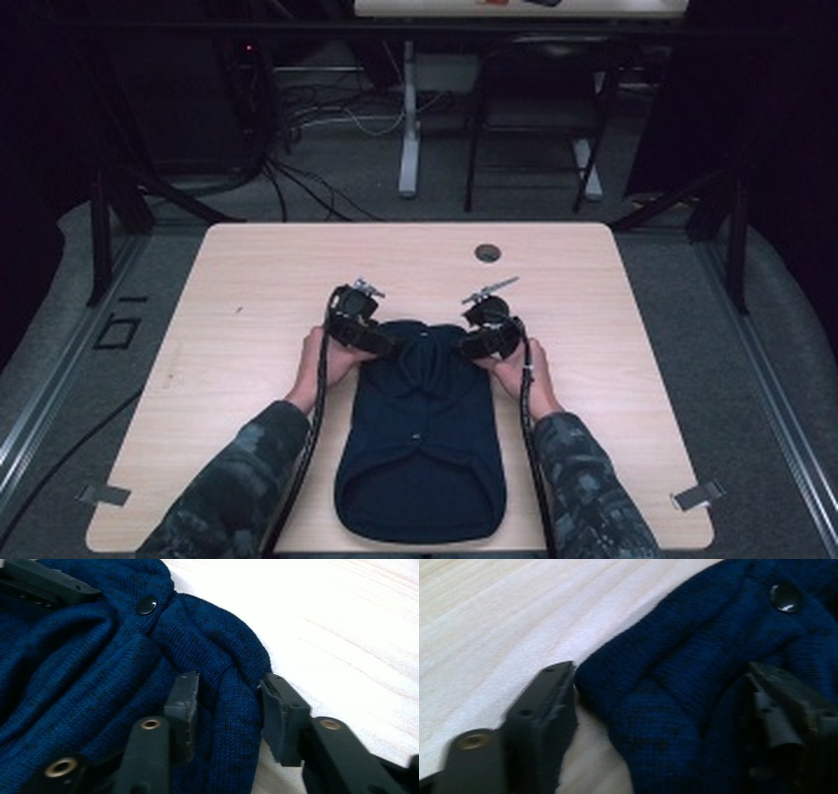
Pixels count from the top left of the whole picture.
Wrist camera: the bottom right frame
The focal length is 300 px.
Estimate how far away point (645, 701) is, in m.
0.08
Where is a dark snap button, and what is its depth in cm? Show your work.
Pixel: (785, 596)
Endpoints: (770, 589), (799, 604)
Size in the image = √((799 - 770)² + (604 - 589)²) = 33 px
Physical size ≈ 1.1 cm
Distance = focal length · physical size / size in the image = 300 · 1.1 / 33 = 10.0 cm
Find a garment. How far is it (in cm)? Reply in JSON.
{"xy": [700, 675], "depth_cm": 8.7}
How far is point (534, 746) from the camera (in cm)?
6.5
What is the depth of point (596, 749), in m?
0.11
